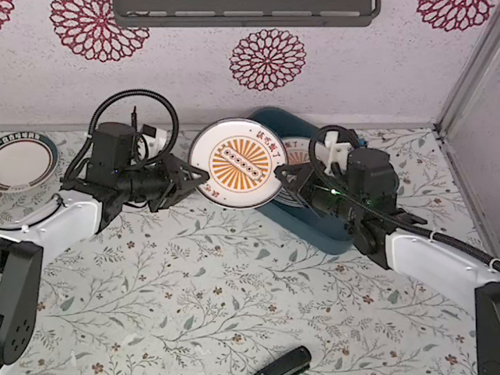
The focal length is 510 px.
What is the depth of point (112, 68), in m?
1.17
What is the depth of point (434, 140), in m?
1.24
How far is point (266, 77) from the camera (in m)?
1.20
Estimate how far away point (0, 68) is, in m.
1.15
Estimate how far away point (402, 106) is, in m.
1.26
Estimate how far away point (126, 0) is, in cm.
103.6
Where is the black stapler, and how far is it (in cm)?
(297, 361), 84.8 cm
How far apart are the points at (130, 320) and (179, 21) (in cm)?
55.6
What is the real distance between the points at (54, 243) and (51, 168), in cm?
56.6
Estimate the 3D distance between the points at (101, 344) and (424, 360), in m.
0.56
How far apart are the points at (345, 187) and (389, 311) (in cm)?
32.8
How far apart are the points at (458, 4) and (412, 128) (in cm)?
30.9
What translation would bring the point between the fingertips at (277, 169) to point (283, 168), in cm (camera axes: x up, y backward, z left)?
0.1, 1.4, -0.7
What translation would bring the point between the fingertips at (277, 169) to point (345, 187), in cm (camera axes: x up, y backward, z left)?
-2.9, 15.7, -7.0
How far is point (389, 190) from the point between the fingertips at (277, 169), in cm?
23.0
